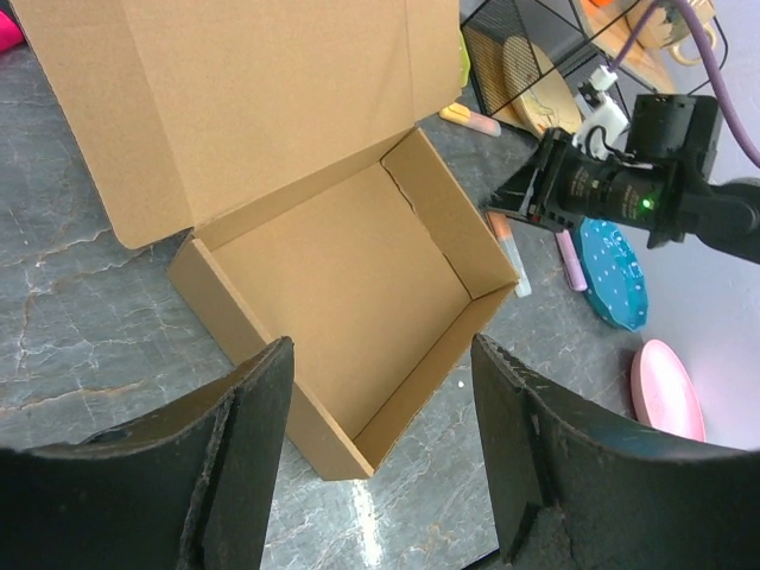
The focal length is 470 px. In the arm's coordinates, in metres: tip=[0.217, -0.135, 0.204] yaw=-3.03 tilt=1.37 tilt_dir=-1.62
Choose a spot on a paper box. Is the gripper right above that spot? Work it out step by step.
Paper box: pixel (249, 124)
Where the gripper would land: (189, 419)
Error right in the image ≈ -0.020 m (measured parallel to the ground, though from here the point appears right of the landing spot)
Error up in the image ≈ 0.163 m
Image right, in the arm's axes = (cos(yaw), sin(yaw)) = (cos(-3.03), sin(-3.03)) = (-0.994, -0.111)
Image up, in the arm's axes = (-sin(yaw), cos(yaw)) = (0.111, -0.994)
Move = error right × image right + error up × image up = -0.020 × (-0.994, -0.111) + 0.163 × (0.111, -0.994) = (0.038, -0.160) m
Goal = tip + move = (0.217, -0.135) + (0.038, -0.160) = (0.255, -0.295) m
Distance to move = √(0.038² + (-0.160)²) = 0.164 m
Lined up (within 0.02 m)? 0.164 ≥ 0.02, so no
